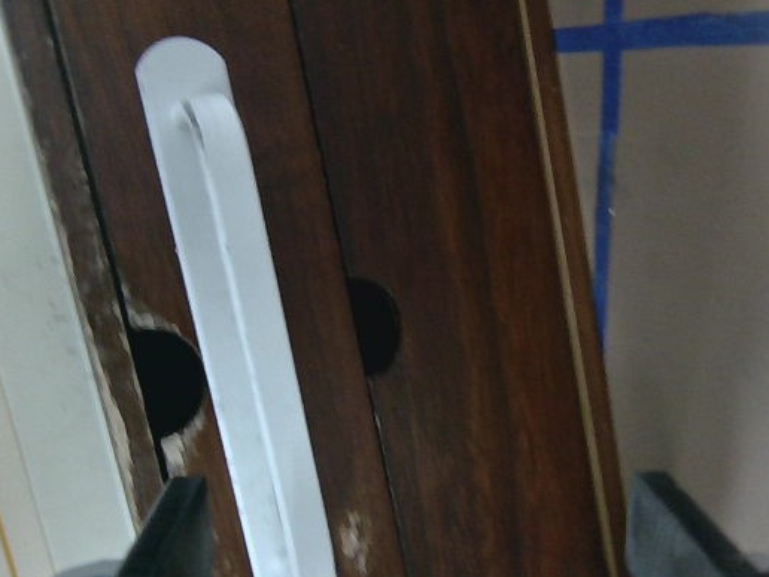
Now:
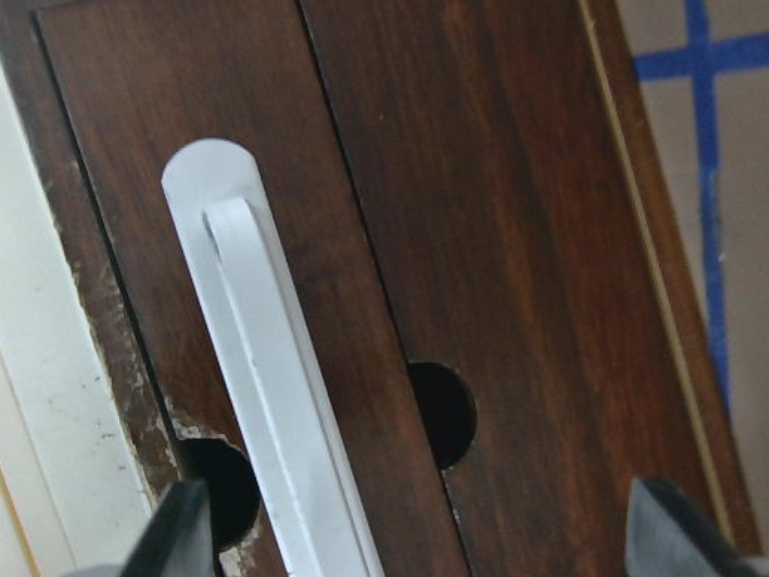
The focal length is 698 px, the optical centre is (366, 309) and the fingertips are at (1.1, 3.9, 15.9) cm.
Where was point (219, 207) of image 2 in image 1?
[202, 100]
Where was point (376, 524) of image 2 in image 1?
[310, 425]
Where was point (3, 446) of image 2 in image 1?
out of view
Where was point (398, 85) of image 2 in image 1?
[358, 19]
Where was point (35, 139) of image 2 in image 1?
[9, 9]
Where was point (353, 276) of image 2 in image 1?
[306, 190]
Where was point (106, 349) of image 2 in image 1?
[68, 230]
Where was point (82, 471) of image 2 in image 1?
[32, 351]
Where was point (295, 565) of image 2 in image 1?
[237, 456]
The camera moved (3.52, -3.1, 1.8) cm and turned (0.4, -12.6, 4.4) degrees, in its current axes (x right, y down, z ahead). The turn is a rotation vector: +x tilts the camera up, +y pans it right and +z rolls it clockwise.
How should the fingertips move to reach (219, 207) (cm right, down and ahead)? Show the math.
In image 1: (202, 100)
Lens distortion: small
With the camera's turn undone = (202, 100) rotated by (-0.4, 12.6, -4.4) degrees = (344, 118)
Shift in x = 344 − 219 = 125 px
Pixels from centre = 344 − 366 = -22 px
Depth = (focal length × move right − pixels from centre × move ahead) / shift = (698 × 3.52 − (-22) × 1.8) / 125 = (2456.96 − (-39.6)) / 125 = 2496.56 / 125 = 20.0 cm
Right of the camera = (x − centre x) × depth / focal length = (219 − 366) × 20.0 / 698 = -4.2 cm
Down from the camera = (y − centre y) × depth / focal length = (207 − 309) × 20.0 / 698 = -2.9 cm
From the fingertips = (right, down, depth) − fingertips = (-4.2, -2.9, 20.0) − (1.1, 3.9, 15.9) = (-5.3, -6.8, 4.1) cm
Between the fingers? no
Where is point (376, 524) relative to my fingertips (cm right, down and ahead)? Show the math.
In image 1: (310, 425)
Lens distortion: small
With the camera's turn undone = (310, 425) rotated by (-0.4, 12.6, -4.4) degrees = (474, 429)
Shift in x = 474 − 376 = 98 px
Pixels from centre = 474 − 366 = 108 px
Depth = (focal length × move right − pixels from centre × move ahead) / shift = (698 × 3.52 − 108 × 1.8) / 98 = (2456.96 − 194.4) / 98 = 2262.56 / 98 = 23.1 cm
Right of the camera = (x − centre x) × depth / focal length = (376 − 366) × 23.1 / 698 = 0.3 cm
Down from the camera = (y − centre y) × depth / focal length = (524 − 309) × 23.1 / 698 = 7.1 cm
From the fingertips = (right, down, depth) − fingertips = (0.3, 7.1, 23.1) − (1.1, 3.9, 15.9) = (-0.8, 3.2, 7.2) cm
Between the fingers? no
